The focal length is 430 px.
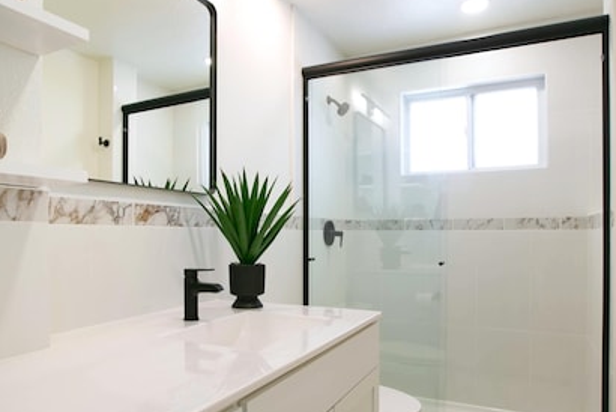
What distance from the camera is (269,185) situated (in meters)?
2.10

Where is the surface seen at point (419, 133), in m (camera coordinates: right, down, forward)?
(0.64, -0.41, 2.56)

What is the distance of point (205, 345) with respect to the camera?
1024 mm

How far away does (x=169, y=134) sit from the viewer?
1.48 metres

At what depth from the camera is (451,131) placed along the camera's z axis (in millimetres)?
2554

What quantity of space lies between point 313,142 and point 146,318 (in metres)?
1.53

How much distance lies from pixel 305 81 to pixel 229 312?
5.08 feet

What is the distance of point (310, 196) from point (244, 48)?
0.88 meters

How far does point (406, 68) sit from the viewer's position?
2.47m

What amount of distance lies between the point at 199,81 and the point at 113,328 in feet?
3.05

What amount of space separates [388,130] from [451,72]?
0.45 metres

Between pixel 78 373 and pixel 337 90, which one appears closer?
pixel 78 373

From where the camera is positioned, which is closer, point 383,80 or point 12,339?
point 12,339

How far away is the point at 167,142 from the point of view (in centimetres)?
147

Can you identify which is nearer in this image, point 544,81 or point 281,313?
point 281,313

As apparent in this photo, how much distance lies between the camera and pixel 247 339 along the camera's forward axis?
1.26 meters

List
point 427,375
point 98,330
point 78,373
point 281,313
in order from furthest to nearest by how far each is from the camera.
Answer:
point 427,375, point 281,313, point 98,330, point 78,373

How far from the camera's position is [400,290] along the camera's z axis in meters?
2.51

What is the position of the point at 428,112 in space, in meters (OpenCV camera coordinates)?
(0.69, -0.53, 2.55)

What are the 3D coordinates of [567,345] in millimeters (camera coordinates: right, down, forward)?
(1421, 771, 2382)

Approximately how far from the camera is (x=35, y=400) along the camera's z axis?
0.64 metres

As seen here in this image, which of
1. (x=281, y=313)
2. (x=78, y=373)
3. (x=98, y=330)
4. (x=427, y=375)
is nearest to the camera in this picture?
(x=78, y=373)

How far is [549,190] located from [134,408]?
248 centimetres
